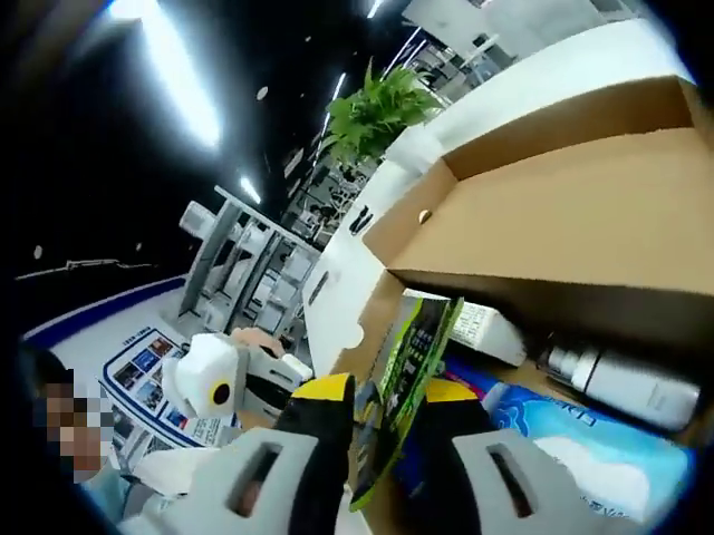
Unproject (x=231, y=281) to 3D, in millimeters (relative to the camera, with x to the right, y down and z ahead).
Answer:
(-2253, 150, 3164)

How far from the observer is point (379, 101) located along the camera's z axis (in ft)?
1.588

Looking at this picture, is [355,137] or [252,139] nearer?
[355,137]

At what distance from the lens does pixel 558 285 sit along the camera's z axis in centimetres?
7.7

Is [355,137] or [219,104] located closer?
[355,137]

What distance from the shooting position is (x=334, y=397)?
82 mm

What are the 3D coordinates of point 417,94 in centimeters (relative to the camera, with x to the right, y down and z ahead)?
(11.0, -47.0, 48.3)

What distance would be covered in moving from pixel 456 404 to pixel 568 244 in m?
0.087

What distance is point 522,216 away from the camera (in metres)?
0.126

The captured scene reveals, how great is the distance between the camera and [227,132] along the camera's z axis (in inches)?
85.51

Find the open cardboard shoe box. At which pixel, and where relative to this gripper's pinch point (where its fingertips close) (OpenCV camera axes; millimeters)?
(558, 213), offset (92, -89, -27)

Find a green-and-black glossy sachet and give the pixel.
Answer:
(411,373)

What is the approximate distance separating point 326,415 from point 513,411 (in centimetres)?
9.3

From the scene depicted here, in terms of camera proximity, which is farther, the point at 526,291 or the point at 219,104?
the point at 219,104

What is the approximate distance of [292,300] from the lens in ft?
7.046

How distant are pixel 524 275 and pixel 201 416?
256 mm

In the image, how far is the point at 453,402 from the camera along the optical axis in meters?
0.081

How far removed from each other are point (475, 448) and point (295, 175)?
233.18 inches

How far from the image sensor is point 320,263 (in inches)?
57.94
